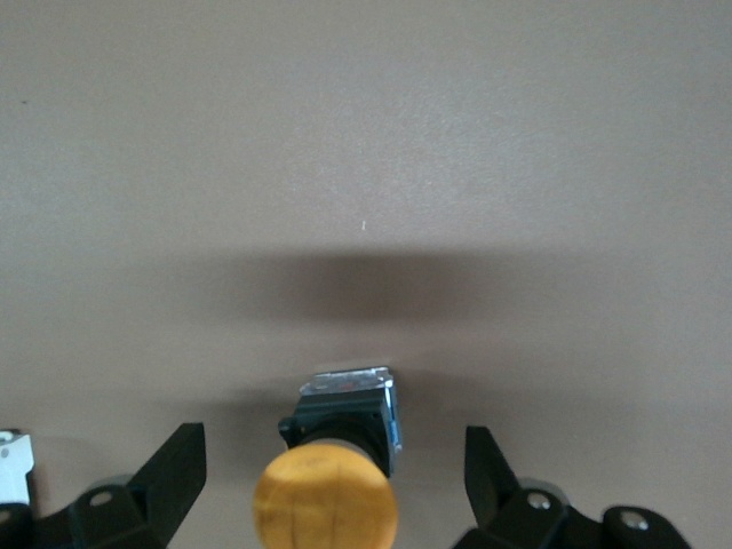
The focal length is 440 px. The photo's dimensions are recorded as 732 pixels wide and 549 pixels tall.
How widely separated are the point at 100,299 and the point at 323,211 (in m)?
0.108

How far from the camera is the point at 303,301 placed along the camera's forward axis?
188 millimetres

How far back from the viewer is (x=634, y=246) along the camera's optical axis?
17.5 cm

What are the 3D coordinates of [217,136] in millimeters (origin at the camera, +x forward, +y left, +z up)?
(182, 62, 58)

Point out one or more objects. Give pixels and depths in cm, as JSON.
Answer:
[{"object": "yellow button", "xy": [327, 503], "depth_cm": 11.4}]

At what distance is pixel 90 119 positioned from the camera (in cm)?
18.5

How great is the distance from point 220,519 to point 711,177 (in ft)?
0.835

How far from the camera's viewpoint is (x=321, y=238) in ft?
0.604

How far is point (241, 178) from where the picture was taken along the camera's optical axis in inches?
7.23

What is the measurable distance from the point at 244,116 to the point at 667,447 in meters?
0.223

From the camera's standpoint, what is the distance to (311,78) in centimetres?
17.7

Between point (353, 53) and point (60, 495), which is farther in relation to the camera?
point (60, 495)

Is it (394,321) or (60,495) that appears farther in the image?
(60,495)

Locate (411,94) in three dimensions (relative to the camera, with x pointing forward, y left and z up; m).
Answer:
(0.175, -0.017, 0.072)

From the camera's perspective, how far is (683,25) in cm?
16.4

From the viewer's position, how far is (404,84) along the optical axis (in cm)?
17.4

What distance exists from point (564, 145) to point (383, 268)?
8.6 centimetres
